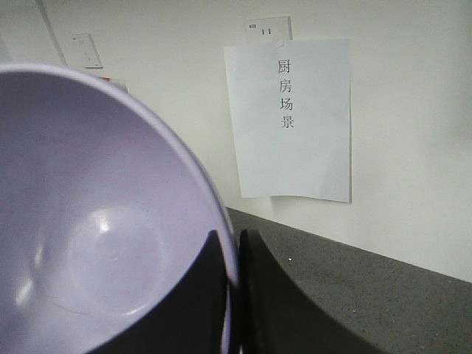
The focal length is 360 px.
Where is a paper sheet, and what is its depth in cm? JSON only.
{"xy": [289, 86], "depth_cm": 63.0}
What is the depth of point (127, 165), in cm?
16.3
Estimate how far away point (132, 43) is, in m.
0.845
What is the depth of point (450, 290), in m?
0.601
